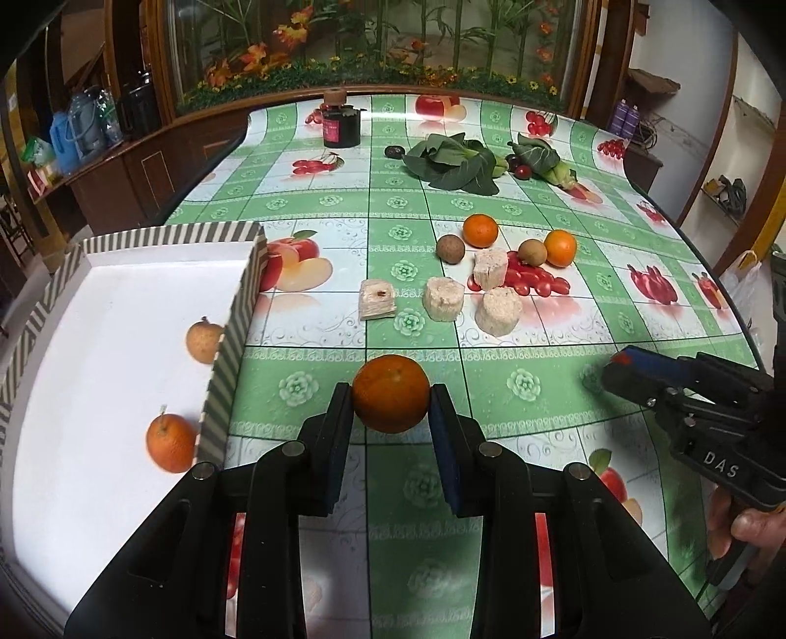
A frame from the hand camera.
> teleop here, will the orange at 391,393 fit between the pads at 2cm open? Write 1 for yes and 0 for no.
0
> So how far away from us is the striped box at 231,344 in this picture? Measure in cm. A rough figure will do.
Seen from the camera, the striped box at 231,344 lies at a depth of 15cm.
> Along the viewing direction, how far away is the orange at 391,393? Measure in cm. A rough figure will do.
From the viewpoint of this photo, the orange at 391,393 is 11cm away.
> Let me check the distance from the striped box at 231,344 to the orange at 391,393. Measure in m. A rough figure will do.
The estimated distance from the orange at 391,393 to the striped box at 231,344 is 0.10m.
